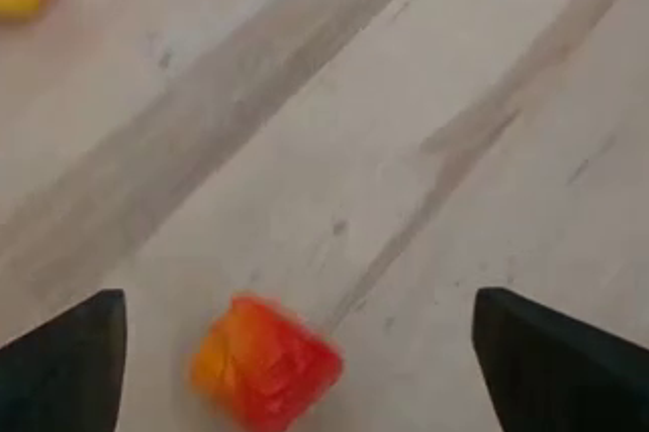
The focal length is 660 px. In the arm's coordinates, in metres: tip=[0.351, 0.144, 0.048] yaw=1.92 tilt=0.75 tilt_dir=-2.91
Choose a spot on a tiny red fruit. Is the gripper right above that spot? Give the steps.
Tiny red fruit: at (265, 366)
Where the gripper would land: (278, 338)
Error right in the picture: about -0.003 m
Error up in the picture: about -0.005 m
Picture right, in the arm's axes = (cos(yaw), sin(yaw)) = (cos(1.92), sin(1.92)) = (-0.342, 0.940)
Picture up, in the arm's axes = (-sin(yaw), cos(yaw)) = (-0.940, -0.342)
Move = error right * picture right + error up * picture up = -0.003 * (-0.342, 0.940) + (-0.005) * (-0.940, -0.342) = (0.006, -0.001) m
New position = tip + move = (0.351, 0.144) + (0.006, -0.001) = (0.357, 0.143) m
Length of the move = sqrt(0.006^2 + (-0.001)^2) = 0.006 m
Lined up (within 0.02 m)? 0.006 < 0.02, so yes
